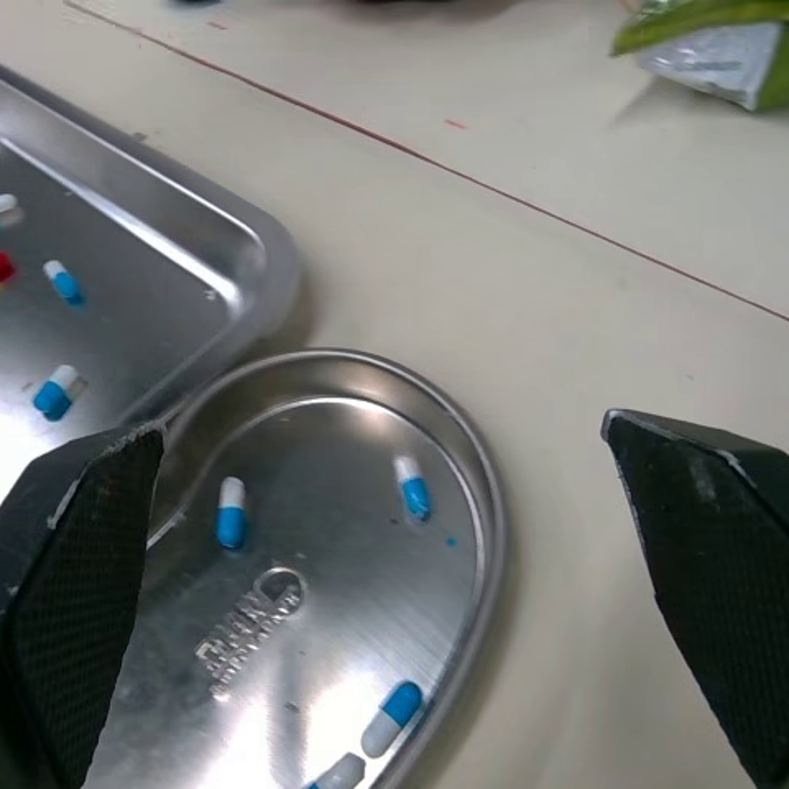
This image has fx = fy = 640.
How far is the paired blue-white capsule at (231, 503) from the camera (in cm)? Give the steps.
Real size ≈ 2.3 cm
Edges: (231, 477), (231, 548)
Size in pixels = 548 - 477 = 71 px
Distance = focal length * real size / size in pixels = 640 * 2.3 / 71 = 20.7 cm
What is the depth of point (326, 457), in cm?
20.7
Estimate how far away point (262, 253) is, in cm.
24.0
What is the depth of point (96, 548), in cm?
7.4
